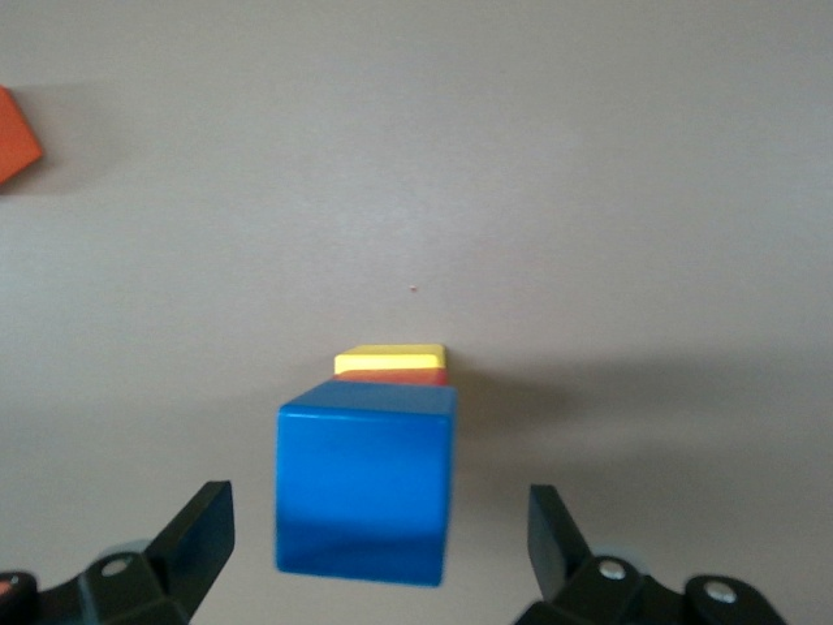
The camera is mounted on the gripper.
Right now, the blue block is 3cm from the gripper tips.
